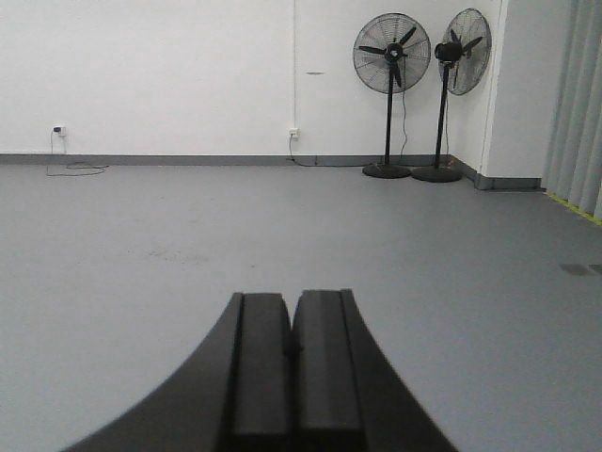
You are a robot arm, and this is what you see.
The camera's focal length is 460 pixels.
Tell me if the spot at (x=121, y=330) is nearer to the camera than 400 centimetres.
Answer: yes
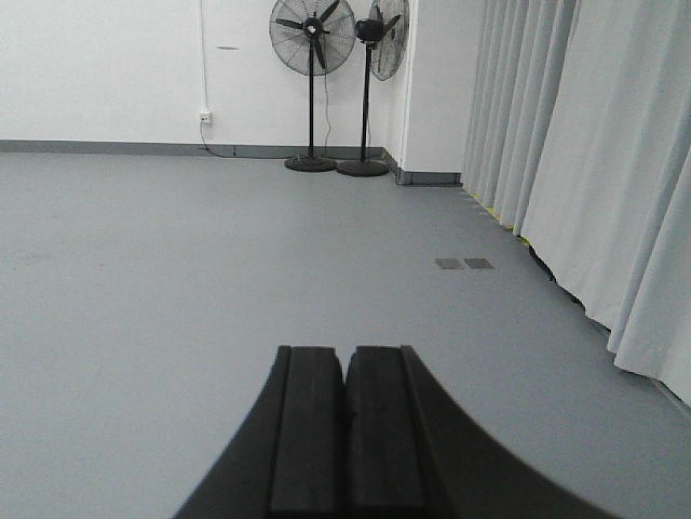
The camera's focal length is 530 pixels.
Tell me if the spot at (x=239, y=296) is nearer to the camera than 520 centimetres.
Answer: yes
